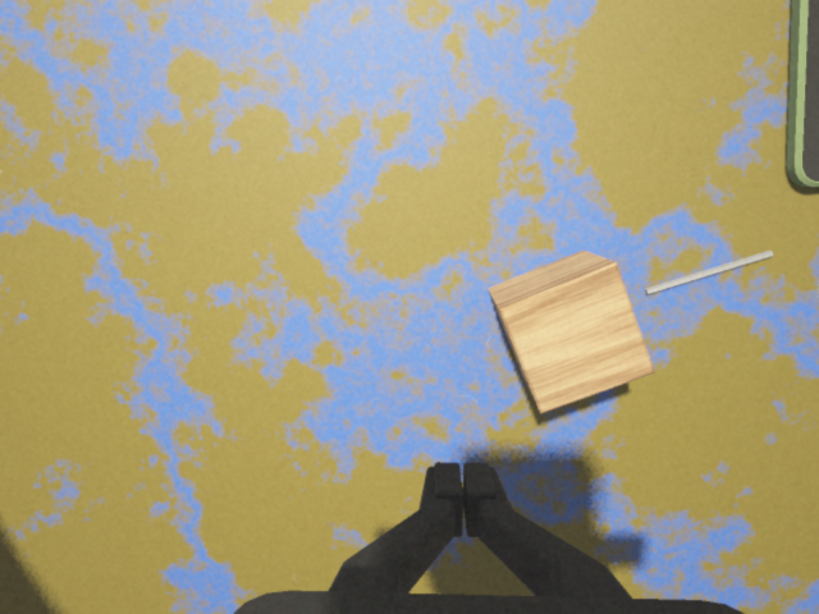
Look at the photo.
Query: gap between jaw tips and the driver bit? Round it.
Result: 16 centimetres
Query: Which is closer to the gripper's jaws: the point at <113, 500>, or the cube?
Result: the cube
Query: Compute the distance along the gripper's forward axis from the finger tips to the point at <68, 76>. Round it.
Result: 11 centimetres
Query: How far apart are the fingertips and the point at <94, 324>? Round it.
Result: 21 centimetres
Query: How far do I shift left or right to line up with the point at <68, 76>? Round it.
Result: left by 17 centimetres
